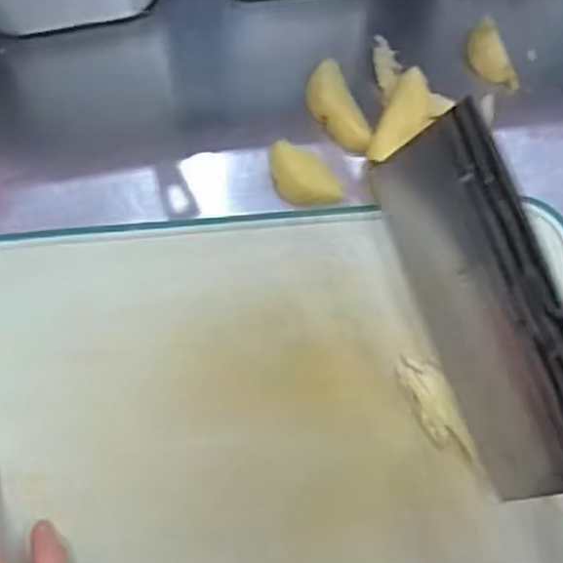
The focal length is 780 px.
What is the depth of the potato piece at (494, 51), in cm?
53.9
